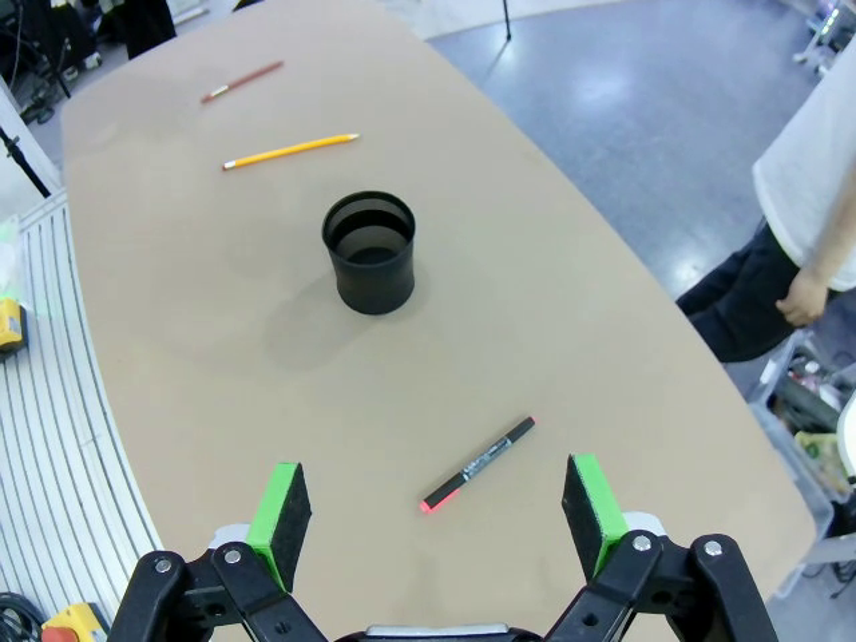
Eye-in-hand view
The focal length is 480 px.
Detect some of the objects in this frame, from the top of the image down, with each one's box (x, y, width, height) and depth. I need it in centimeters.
black cup: [322, 191, 93, 123], 48.2 cm
black marker pen: [420, 417, 115, 97], 42.0 cm

